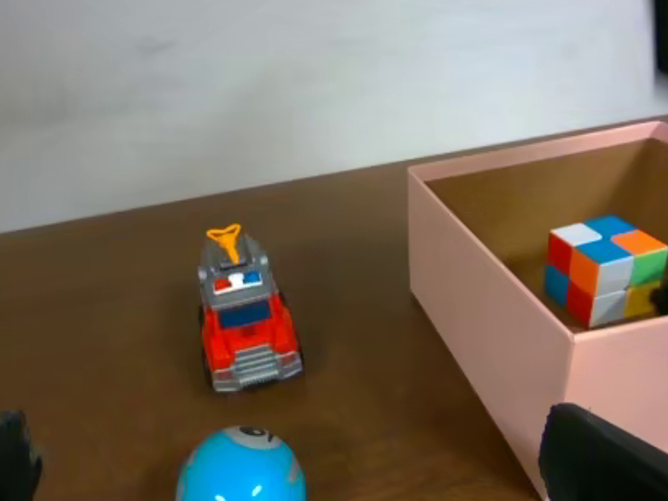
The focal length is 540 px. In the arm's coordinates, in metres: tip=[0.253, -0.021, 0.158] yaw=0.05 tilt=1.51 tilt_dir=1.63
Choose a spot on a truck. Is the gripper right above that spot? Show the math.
Truck: at (245, 321)
Spot straight below the gripper: below the picture
Gap right in the picture ~ -0.047 m
Gap up in the picture ~ 0.204 m
Picture right, in the arm's axes = (cos(yaw), sin(yaw)) = (cos(0.05), sin(0.05)) = (0.999, 0.050)
Picture up, in the arm's axes = (-sin(yaw), cos(yaw)) = (-0.050, 0.999)
Move = gap right * picture right + gap up * picture up = -0.047 * (0.999, 0.050) + 0.204 * (-0.050, 0.999) = (-0.057, 0.201) m
Goal = tip + move = (0.253, -0.021) + (-0.057, 0.201) = (0.196, 0.180) m
Distance to move = sqrt((-0.057)**2 + 0.201**2) = 0.209 m
Lined up (within 0.02 m)? 0.209 >= 0.02, so no
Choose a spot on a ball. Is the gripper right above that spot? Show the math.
Ball: at (240, 485)
Spot straight below the gripper: below the picture
Gap right in the picture ~ -0.038 m
Gap up in the picture ~ 0.081 m
Picture right, in the arm's axes = (cos(yaw), sin(yaw)) = (cos(0.05), sin(0.05)) = (0.999, 0.050)
Picture up, in the arm's axes = (-sin(yaw), cos(yaw)) = (-0.050, 0.999)
Move = gap right * picture right + gap up * picture up = -0.038 * (0.999, 0.050) + 0.081 * (-0.050, 0.999) = (-0.042, 0.079) m
Goal = tip + move = (0.253, -0.021) + (-0.042, 0.079) = (0.211, 0.058) m
Distance to move = sqrt((-0.042)**2 + 0.079**2) = 0.089 m
Lined up (within 0.02 m)? 0.089 >= 0.02, so no
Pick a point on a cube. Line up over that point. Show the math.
Cube: at (608, 271)
Spot straight below the gripper: below the picture
Gap right in the picture ~ 0.181 m
Gap up in the picture ~ 0.215 m
Picture right, in the arm's axes = (cos(yaw), sin(yaw)) = (cos(0.05), sin(0.05)) = (0.999, 0.050)
Picture up, in the arm's axes = (-sin(yaw), cos(yaw)) = (-0.050, 0.999)
Move = gap right * picture right + gap up * picture up = 0.181 * (0.999, 0.050) + 0.215 * (-0.050, 0.999) = (0.170, 0.224) m
Goal = tip + move = (0.253, -0.021) + (0.170, 0.224) = (0.423, 0.203) m
Distance to move = sqrt(0.170**2 + 0.224**2) = 0.281 m
Lined up before moving (within 0.02 m)? 0.281 >= 0.02, so no
